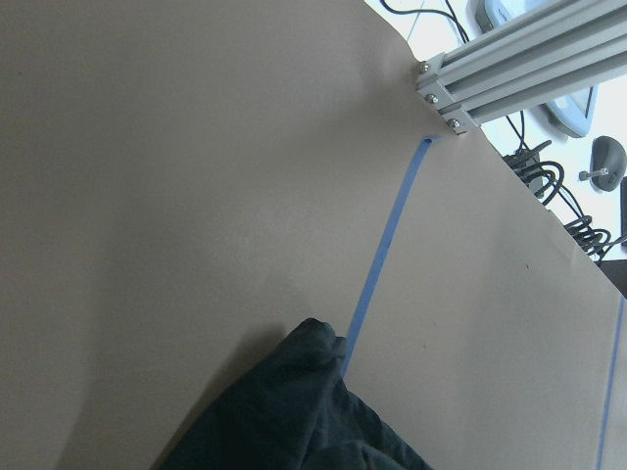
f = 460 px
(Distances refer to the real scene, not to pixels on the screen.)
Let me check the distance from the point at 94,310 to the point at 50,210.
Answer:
5.4 cm
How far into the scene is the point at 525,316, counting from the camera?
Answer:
45.7 cm
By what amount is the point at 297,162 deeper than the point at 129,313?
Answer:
7.4 cm
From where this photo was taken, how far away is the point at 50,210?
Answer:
22.1 cm
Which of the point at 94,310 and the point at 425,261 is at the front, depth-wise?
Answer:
the point at 94,310
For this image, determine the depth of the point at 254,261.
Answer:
28.3 cm
